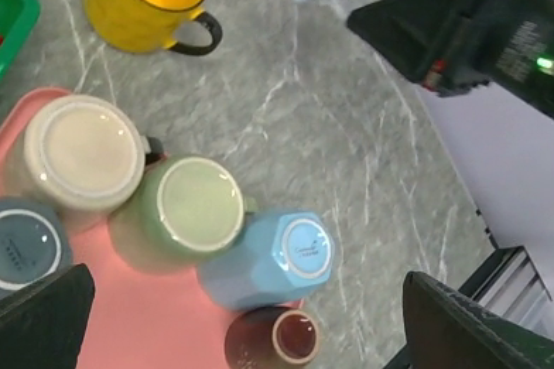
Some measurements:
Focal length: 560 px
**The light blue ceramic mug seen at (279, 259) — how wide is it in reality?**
roughly 7.3 centimeters

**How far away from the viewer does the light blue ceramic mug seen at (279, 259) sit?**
roughly 41.6 centimeters

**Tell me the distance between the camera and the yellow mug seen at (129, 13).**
roughly 44.9 centimeters

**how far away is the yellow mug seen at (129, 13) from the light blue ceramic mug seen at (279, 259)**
roughly 23.4 centimeters

